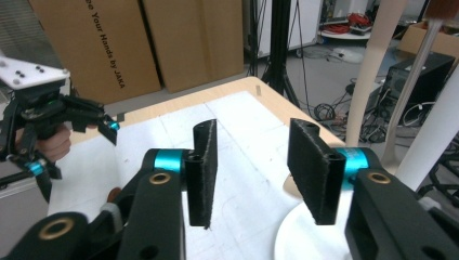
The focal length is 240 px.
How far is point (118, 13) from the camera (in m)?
1.61
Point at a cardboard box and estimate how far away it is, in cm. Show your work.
Pixel: (94, 28)
Endpoints: (58, 54), (145, 32)
Apparent span = sqrt((145 - 58)^2 + (54 - 32)^2) = 90 px
Physical span ≈ 60.2 cm
Depth = focal length * physical span / apparent span = 240 * 60.2 / 90 = 160.5 cm
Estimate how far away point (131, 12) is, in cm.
164.4
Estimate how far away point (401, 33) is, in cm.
257.7
